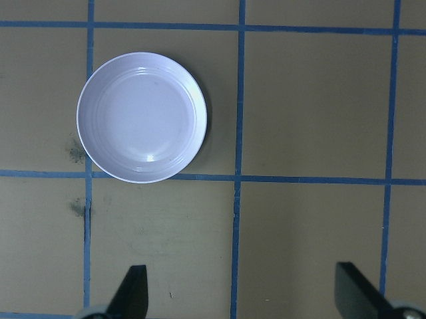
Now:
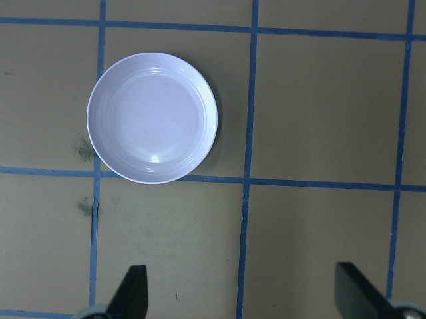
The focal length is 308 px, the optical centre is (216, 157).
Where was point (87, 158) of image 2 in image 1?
[79, 159]
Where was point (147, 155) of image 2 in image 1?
[138, 154]
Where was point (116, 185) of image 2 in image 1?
[108, 185]
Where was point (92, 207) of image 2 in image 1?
[84, 208]
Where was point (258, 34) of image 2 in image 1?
[245, 32]
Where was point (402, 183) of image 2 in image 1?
[392, 177]
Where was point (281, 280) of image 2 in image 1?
[274, 276]
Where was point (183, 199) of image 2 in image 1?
[175, 198]
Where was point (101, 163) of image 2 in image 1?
[92, 163]
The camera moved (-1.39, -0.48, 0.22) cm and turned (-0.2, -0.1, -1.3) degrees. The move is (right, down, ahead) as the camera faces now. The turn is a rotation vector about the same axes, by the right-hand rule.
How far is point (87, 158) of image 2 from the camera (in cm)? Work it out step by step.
Match in image 1: (79, 159)
Lens distortion: small
Corrected for the turn = (79, 159) rotated by (0.2, 0.1, 1.3) degrees = (80, 155)
Shift in x = 80 − 87 = -7 px, too small to triangulate
Depth ≈ 49.2 cm
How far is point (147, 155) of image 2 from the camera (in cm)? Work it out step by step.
Match in image 1: (138, 154)
Lens distortion: small
Corrected for the turn = (138, 154) rotated by (0.2, 0.1, 1.3) degrees = (139, 151)
Shift in x = 139 − 147 = -8 px, too small to triangulate
Depth ≈ 48.9 cm
